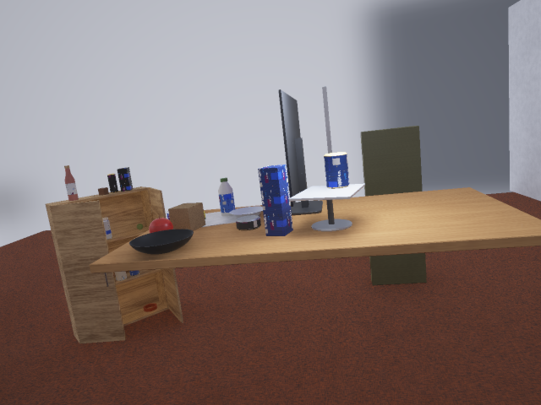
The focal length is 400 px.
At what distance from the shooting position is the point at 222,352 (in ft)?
7.713

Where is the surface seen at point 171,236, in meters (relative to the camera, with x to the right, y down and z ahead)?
(-0.324, 0.112, 1.296)

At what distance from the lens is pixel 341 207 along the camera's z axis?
152.5cm

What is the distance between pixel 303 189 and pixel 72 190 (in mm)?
1781

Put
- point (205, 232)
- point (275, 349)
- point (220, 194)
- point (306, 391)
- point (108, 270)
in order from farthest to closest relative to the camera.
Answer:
point (275, 349) → point (306, 391) → point (220, 194) → point (205, 232) → point (108, 270)

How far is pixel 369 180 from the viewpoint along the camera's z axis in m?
2.891

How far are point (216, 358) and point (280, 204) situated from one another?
145.5 cm

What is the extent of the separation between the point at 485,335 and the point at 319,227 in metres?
1.569

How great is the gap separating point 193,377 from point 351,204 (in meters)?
1.314

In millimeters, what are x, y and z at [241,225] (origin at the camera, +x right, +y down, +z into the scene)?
(-98, 78, 1341)

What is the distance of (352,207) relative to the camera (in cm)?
151.7

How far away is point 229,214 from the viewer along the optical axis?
160.5 cm

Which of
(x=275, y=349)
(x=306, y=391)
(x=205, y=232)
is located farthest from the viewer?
(x=275, y=349)

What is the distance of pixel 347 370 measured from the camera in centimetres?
203.8

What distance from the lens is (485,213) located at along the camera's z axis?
121.4 centimetres

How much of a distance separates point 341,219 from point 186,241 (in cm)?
50.1

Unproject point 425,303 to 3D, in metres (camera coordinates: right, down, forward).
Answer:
(1.038, 0.676, 2.662)

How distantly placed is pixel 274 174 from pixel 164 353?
1.711 metres

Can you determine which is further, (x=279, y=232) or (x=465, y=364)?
(x=465, y=364)

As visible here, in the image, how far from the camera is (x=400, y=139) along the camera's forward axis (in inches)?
110.47

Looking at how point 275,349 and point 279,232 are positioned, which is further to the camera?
point 275,349

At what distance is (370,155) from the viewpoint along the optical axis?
112.47 inches
